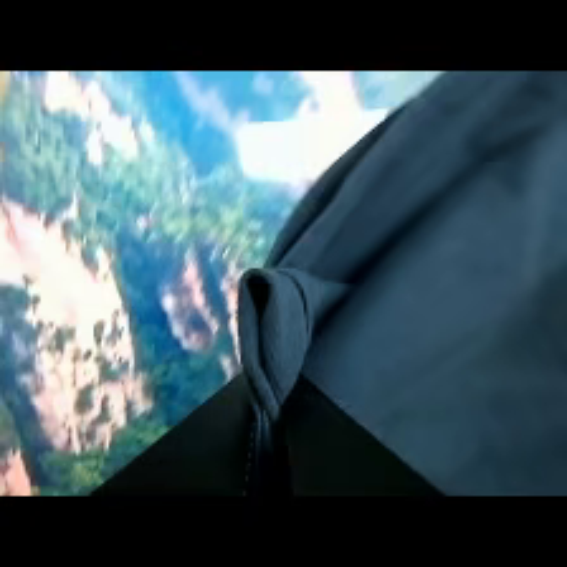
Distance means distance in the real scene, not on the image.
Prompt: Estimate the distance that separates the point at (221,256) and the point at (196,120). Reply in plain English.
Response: The vector from the point at (221,256) to the point at (196,120) has a length of 92 millimetres.

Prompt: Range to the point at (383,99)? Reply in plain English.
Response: From the lens, the point at (383,99) is about 417 millimetres away.

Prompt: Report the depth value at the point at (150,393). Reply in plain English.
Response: In camera coordinates, the point at (150,393) has a depth of 413 millimetres.

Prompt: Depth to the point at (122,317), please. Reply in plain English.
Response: The point at (122,317) is at a depth of 407 millimetres.

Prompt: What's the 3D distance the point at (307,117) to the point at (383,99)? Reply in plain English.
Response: Measured in 3D, the distance from the point at (307,117) to the point at (383,99) is 55 millimetres.

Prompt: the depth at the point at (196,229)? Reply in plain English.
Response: From where the picture was taken, the point at (196,229) is about 408 millimetres away.

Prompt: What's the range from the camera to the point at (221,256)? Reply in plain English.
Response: The point at (221,256) lies at roughly 412 millimetres from the camera.

